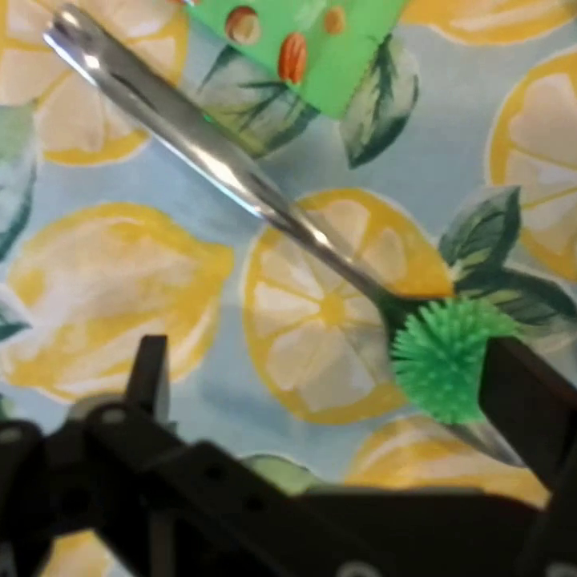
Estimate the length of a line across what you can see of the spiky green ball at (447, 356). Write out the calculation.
Physical size ≈ 3.9 cm
Edge pixels: (425, 412), (470, 300)
Size in the image = √((470 - 425)² + (412 - 300)²) = 121 px
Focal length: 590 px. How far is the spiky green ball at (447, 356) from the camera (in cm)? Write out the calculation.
Depth = focal length · physical size / size in the image = 590 · 3.9 / 121 = 19.0 cm
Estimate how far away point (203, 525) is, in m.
0.08
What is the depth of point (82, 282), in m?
0.20
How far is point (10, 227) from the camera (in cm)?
19.7
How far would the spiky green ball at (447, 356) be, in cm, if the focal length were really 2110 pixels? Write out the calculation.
Depth = focal length · physical size / size in the image = 2110 · 3.9 / 121 = 68.0 cm
